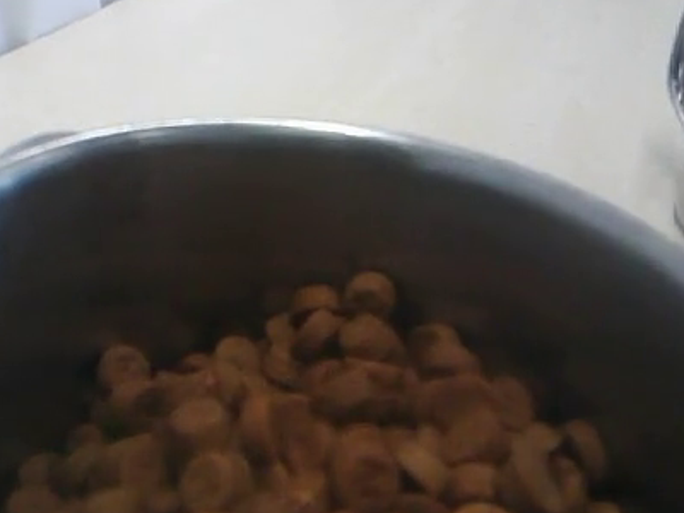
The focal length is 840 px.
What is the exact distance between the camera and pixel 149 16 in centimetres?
42.8

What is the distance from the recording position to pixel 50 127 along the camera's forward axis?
307 millimetres

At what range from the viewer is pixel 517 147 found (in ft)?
1.056

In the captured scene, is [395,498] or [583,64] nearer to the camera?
[395,498]

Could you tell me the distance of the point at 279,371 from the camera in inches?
4.38

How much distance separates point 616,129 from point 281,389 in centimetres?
26.8

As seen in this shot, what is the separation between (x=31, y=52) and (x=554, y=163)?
0.759ft

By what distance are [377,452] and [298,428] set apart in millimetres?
10

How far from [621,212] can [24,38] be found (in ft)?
0.854

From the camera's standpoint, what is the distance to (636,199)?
29.2 centimetres

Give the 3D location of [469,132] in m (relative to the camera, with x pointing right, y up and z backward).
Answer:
(0.049, 0.048, -0.331)

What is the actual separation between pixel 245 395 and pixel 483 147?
23.2cm

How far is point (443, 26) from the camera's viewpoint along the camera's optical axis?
1.459ft

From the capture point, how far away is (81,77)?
1.150 ft

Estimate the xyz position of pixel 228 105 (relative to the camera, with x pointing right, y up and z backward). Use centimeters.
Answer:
(-4.6, 6.1, -33.8)

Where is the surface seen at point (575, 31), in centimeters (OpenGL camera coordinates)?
(12.1, 11.8, -44.9)

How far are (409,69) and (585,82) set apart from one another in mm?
78

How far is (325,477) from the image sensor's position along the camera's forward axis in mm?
85

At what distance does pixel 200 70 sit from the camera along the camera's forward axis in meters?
0.369
